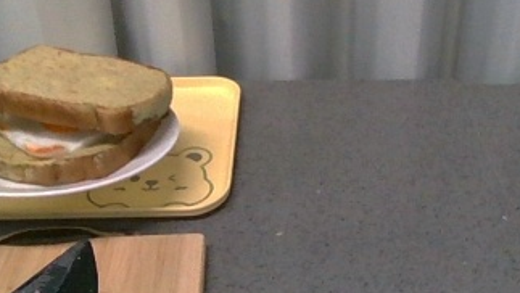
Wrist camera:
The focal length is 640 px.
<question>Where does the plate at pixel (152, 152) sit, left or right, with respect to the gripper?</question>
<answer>Going by the photo, left.</answer>
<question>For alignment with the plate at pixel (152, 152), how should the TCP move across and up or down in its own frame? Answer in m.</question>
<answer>The gripper should go 0.117 m to the left and 0.199 m down.</answer>
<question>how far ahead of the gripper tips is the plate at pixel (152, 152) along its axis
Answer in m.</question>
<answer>Approximately 0.331 m.</answer>
